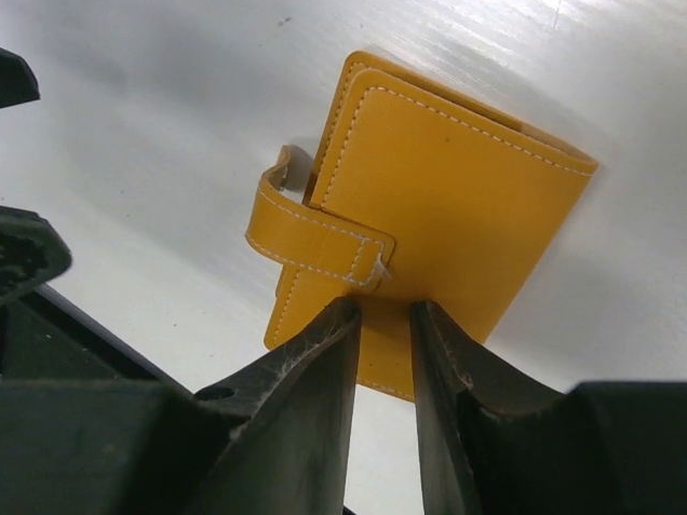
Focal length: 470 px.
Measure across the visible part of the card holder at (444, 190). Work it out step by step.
Actual size ≈ 9.4 cm
Opposite edges: (278, 159), (510, 302)
Size in the image = √((510 - 278)² + (302 - 159)²) = 273 px
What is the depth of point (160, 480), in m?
0.036
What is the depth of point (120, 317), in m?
0.248
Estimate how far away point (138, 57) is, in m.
0.181
